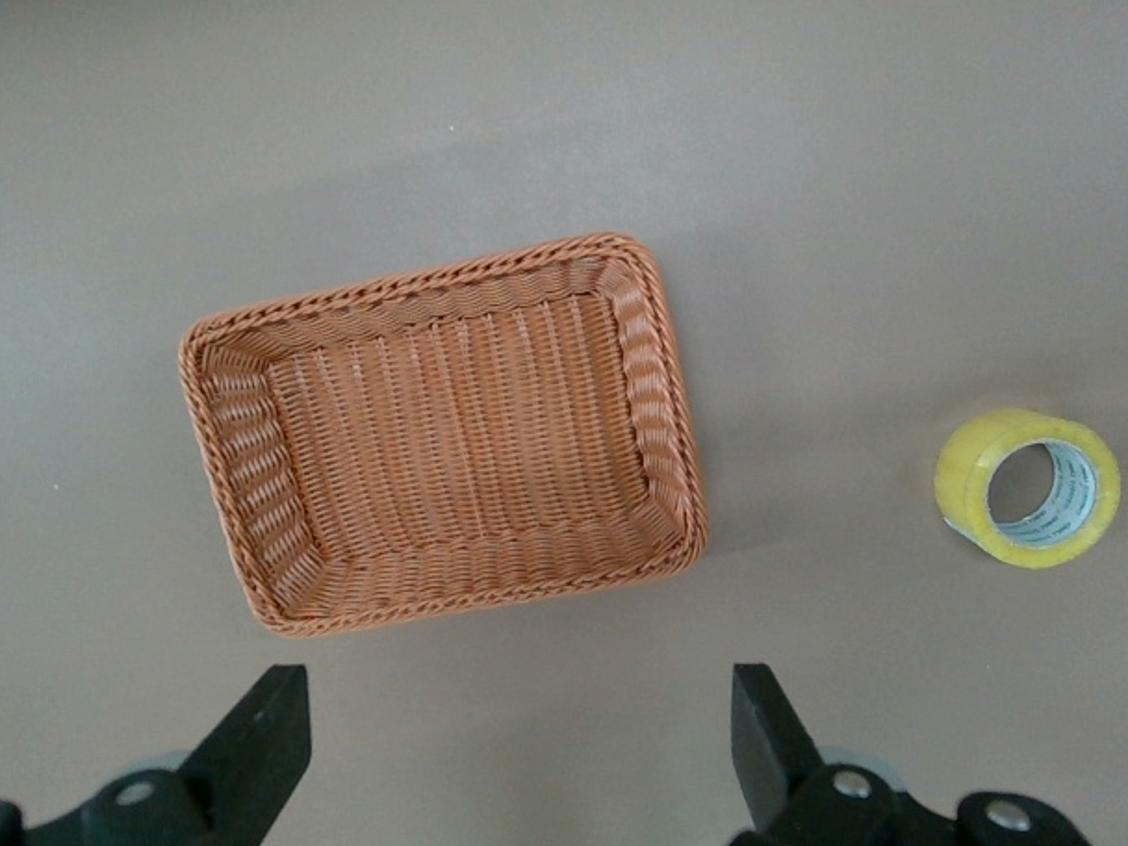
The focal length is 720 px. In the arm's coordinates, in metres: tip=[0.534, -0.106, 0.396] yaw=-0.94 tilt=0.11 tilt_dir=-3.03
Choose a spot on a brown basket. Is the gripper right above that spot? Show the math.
Brown basket: at (461, 436)
Where the gripper would land: (582, 395)
Error right in the picture ~ -0.095 m
Error up in the picture ~ -0.032 m
Picture right, in the arm's axes = (cos(yaw), sin(yaw)) = (cos(-0.94), sin(-0.94)) = (0.590, -0.808)
Picture up, in the arm's axes = (-sin(yaw), cos(yaw)) = (0.808, 0.590)
Move = error right * picture right + error up * picture up = -0.095 * (0.590, -0.808) + (-0.032) * (0.808, 0.590) = (-0.082, 0.058) m
Goal = tip + move = (0.534, -0.106) + (-0.082, 0.058) = (0.452, -0.048) m
Length of the move = sqrt((-0.082)**2 + 0.058**2) = 0.100 m
Lined up (within 0.02 m)? 0.100 >= 0.02, so no
